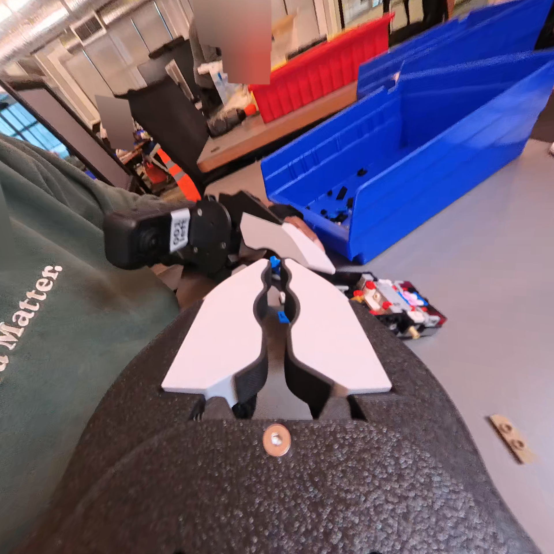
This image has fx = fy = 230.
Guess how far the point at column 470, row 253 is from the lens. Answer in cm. 23.4 centimetres
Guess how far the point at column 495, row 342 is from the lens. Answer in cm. 17.4 centimetres
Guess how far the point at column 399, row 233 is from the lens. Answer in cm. 26.8 centimetres
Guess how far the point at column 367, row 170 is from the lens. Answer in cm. 41.8 centimetres
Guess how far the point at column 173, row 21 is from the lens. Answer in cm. 468.1 centimetres
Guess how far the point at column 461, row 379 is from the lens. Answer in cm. 16.6 centimetres
